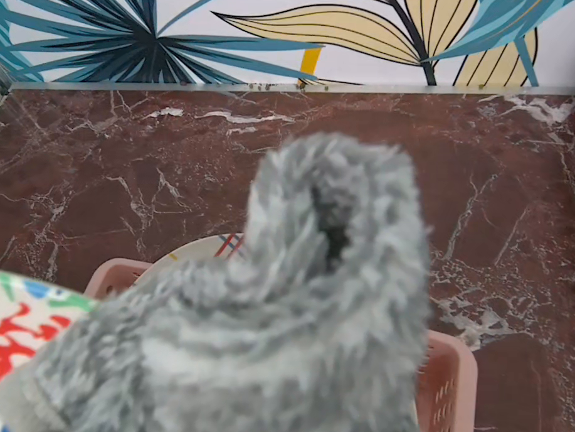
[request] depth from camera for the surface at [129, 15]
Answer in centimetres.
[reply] 55.4 cm.
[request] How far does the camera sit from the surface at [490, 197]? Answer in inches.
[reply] 16.8 in.
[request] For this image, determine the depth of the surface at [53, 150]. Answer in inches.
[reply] 22.1 in.
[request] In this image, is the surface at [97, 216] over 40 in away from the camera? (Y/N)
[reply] N.
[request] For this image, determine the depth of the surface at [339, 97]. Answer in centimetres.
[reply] 53.2 cm.
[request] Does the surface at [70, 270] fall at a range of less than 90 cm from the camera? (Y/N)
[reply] Y.
